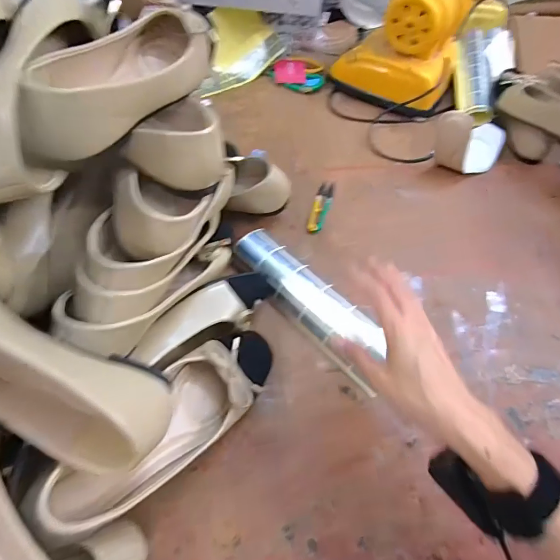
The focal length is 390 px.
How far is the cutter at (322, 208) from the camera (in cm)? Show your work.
Edges: (329, 182), (311, 234)
True span across the line of sight ~ 8.3 cm
Apparent span = sqrt((329 - 311)**2 + (234 - 182)**2) = 55 px
Distance = focal length * true span / apparent span = 390 * 8.3 / 55 = 58.9 cm
